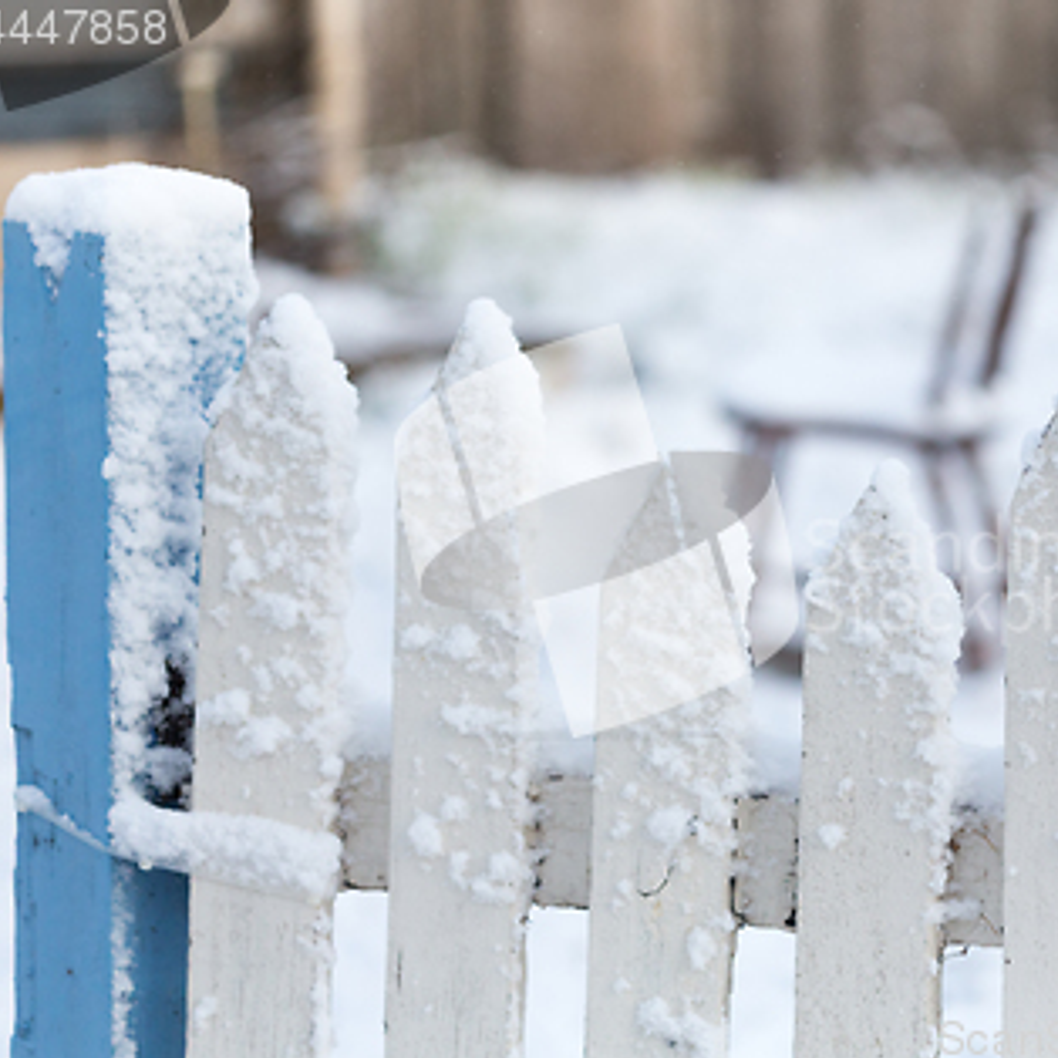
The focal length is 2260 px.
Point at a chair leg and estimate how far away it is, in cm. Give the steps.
Position in the image: (975, 567)
Opposite edges: (975, 443), (988, 662)
Span in the image = √((988 − 975)² + (662 − 443)²) = 219 px
Physical span ≈ 32.7 cm
Depth = focal length × physical span ÷ span in the image = 2260 × 32.7 ÷ 219 = 337.5 cm
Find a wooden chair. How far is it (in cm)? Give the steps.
Position in the image: (941, 409)
Opposite edges: (965, 662), (1025, 180)
Span in the image = √((1025 − 965)² + (662 − 180)²) = 486 px
Physical span ≈ 74.5 cm
Depth = focal length × physical span ÷ span in the image = 2260 × 74.5 ÷ 486 = 346.4 cm
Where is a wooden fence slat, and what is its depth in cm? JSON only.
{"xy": [776, 870], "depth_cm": 151.2}
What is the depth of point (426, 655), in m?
1.53
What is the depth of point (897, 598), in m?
1.48
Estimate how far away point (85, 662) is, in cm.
158.8
